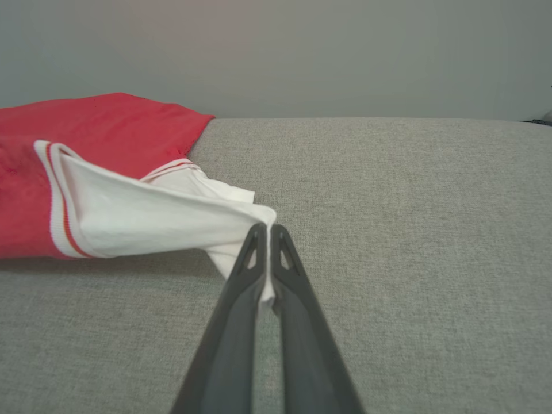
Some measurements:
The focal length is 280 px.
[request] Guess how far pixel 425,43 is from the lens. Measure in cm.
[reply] 38.0 cm
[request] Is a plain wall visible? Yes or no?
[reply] Yes
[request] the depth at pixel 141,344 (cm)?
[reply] 14.6 cm
